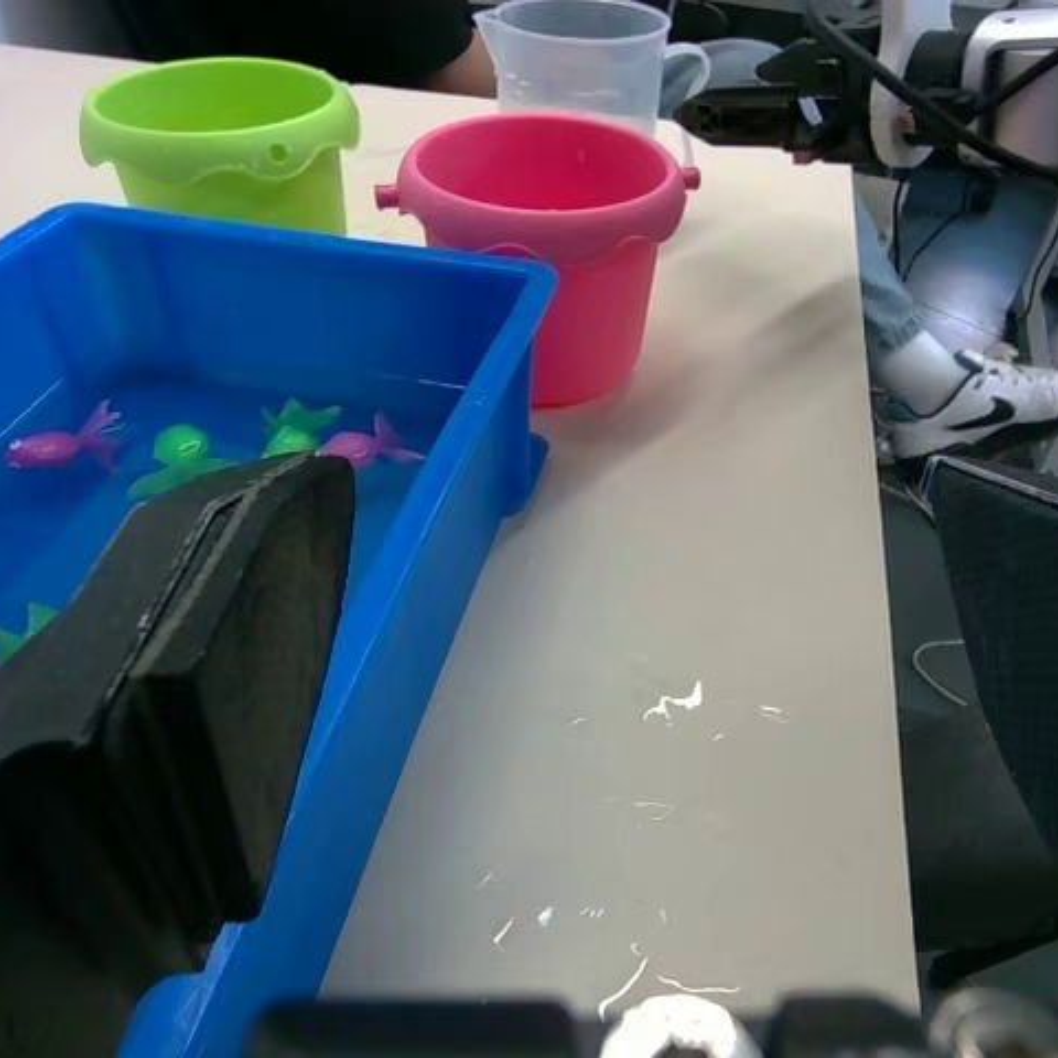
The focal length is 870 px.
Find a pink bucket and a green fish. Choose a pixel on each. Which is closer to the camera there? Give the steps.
Pink bucket: at (587, 188), depth ~ 37.7 cm
Green fish: at (298, 417), depth ~ 33.3 cm
Comparison: 33.3 < 37.7
Answer: green fish
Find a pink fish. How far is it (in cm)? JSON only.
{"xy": [54, 450], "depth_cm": 30.2}
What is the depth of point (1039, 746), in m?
0.077
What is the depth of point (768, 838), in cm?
22.9
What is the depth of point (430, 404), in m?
0.326
